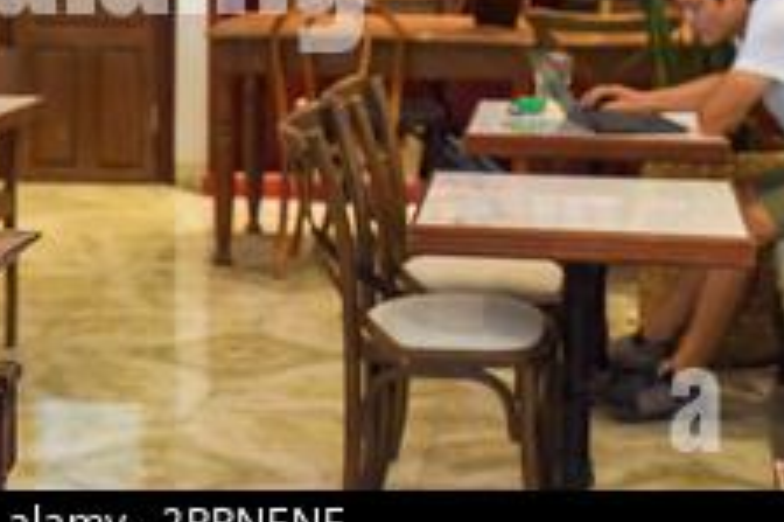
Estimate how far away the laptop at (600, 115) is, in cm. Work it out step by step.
Edge pixels: (539, 72), (680, 133)
Real size ≈ 38.1 cm
Apparent size = sqrt((680 - 539)^2 + (133 - 72)^2) = 154 px
Focal length ≈ 2320 px
Depth = focal length * real size / apparent size = 2320 * 38.1 / 154 = 574.0 cm
